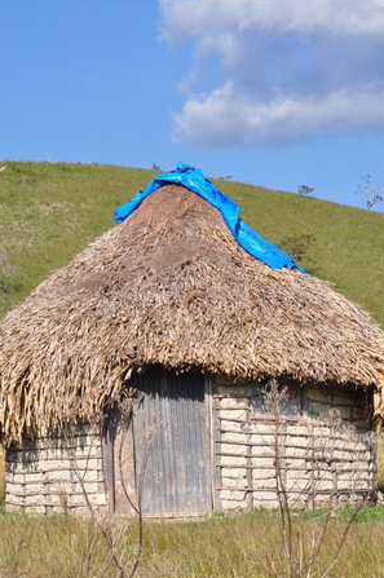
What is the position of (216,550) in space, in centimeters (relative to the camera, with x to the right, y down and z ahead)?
(18, 192, 626)

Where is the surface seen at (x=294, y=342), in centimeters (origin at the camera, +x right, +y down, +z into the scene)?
(133, 69, 1129)

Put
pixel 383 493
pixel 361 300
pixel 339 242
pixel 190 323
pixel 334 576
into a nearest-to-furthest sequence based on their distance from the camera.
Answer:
pixel 334 576
pixel 190 323
pixel 383 493
pixel 361 300
pixel 339 242

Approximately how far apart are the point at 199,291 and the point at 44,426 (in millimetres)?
2729

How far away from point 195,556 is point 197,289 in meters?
5.81

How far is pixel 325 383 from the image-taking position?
11758mm

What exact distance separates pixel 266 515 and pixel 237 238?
4822mm

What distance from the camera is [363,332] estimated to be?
12.5 m

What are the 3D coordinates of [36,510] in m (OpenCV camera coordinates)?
(-2.18, 3.11, 11.95)

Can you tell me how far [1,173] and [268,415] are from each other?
3599cm

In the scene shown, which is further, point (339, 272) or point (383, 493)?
point (339, 272)

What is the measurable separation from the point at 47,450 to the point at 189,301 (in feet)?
9.46

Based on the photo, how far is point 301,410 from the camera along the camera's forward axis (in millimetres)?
11665

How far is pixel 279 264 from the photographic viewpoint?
512 inches

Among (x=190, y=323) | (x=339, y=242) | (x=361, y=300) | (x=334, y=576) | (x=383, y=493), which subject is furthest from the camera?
(x=339, y=242)

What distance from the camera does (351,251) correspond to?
40846 mm

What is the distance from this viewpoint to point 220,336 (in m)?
11.1

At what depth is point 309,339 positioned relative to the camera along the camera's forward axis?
1156 cm

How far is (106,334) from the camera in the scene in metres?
11.1

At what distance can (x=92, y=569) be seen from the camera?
560 cm

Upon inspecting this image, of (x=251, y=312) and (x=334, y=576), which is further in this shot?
(x=251, y=312)

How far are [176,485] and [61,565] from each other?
5240mm

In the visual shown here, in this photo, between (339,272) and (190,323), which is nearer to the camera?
(190,323)
